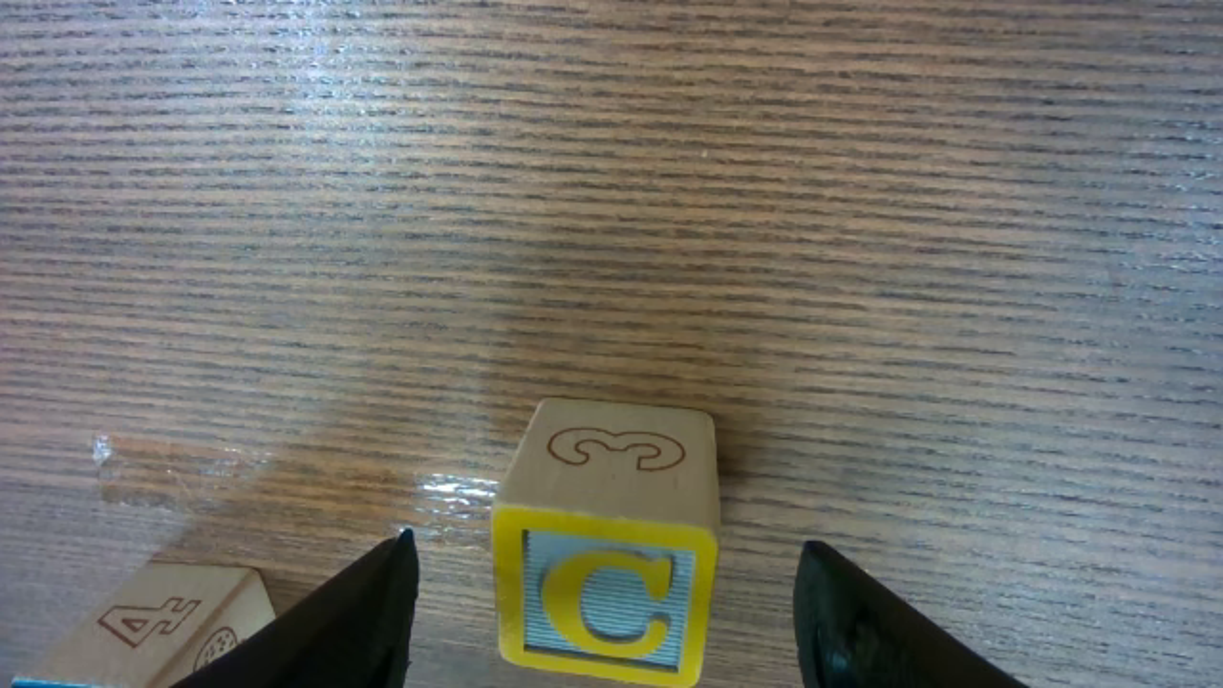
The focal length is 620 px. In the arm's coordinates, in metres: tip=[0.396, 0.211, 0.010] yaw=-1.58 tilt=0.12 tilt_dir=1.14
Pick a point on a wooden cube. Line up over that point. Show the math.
Wooden cube: pixel (604, 507)
Spot straight below the gripper: (604, 569)
Gap right in the image ≈ 0.001 m
Gap up in the image ≈ 0.018 m
Image right, in the arm's axes = (cos(yaw), sin(yaw)) = (cos(-1.58), sin(-1.58)) = (-0.009, -1.000)
Image up, in the arm's axes = (-sin(yaw), cos(yaw)) = (1.000, -0.009)
Move = gap right × image right + gap up × image up = 0.001 × (-0.009, -1.000) + 0.018 × (1.000, -0.009) = (0.018, -0.001) m
New position = tip + move = (0.396, 0.211) + (0.018, -0.001) = (0.414, 0.210) m
Distance to move = √(0.018² + (-0.001)²) = 0.018 m
Lined up to begin with (within 0.02 m)? 0.018 < 0.02, so yes
